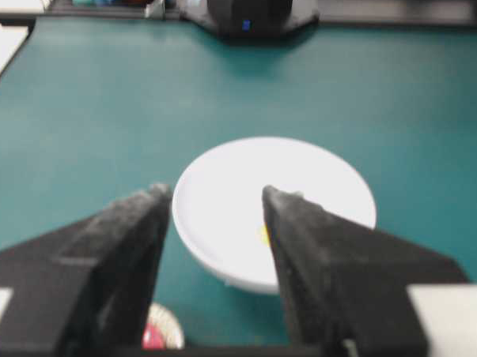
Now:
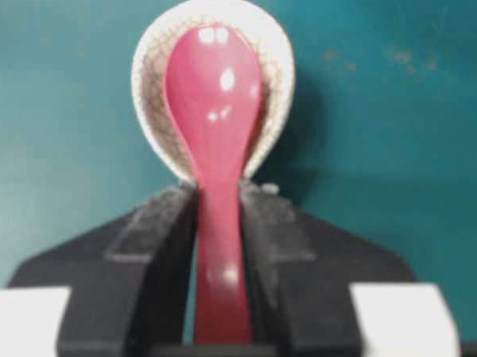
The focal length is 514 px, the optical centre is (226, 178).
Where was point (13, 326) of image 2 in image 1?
out of view
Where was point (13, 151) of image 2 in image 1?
out of view
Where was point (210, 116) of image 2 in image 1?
out of view
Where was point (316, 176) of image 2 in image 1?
out of view
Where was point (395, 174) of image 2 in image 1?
out of view
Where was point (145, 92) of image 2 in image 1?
out of view
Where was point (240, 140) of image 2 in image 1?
out of view
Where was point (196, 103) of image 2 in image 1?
out of view
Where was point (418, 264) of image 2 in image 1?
out of view
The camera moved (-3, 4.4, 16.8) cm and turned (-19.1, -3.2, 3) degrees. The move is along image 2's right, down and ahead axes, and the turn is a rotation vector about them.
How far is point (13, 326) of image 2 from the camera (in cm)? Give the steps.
Same point in image 1: out of view, so can't triangulate
Estimated depth ≈ 7.3 cm
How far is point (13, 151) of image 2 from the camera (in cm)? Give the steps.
Same point in image 1: out of view, so can't triangulate
Estimated depth ≈ 22.0 cm
